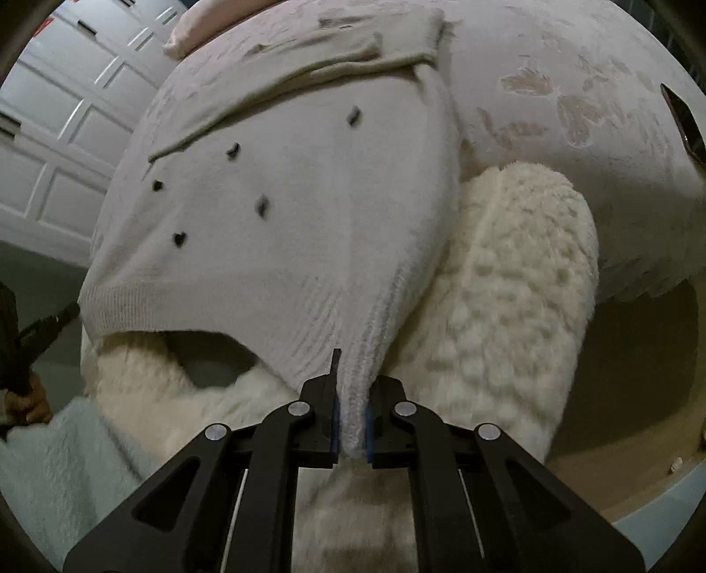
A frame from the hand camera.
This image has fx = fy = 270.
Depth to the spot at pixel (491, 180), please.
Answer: approx. 164 mm
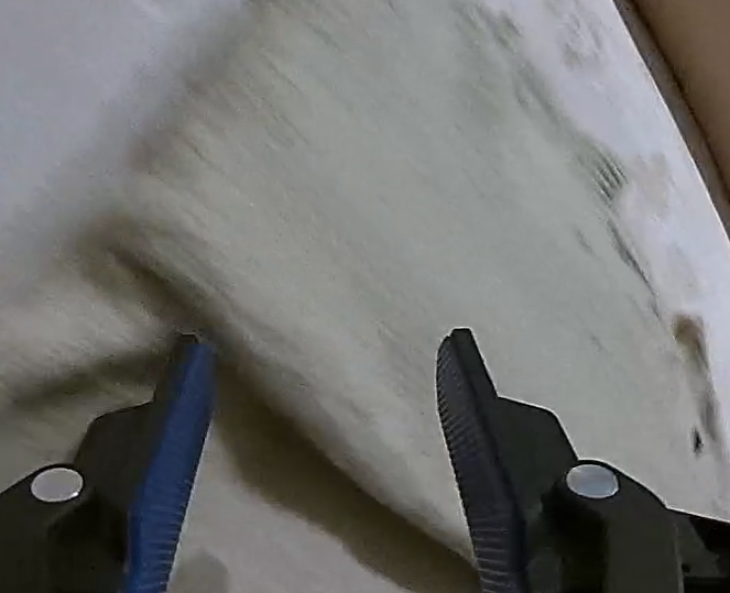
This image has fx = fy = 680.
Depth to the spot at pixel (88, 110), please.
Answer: approx. 133 mm
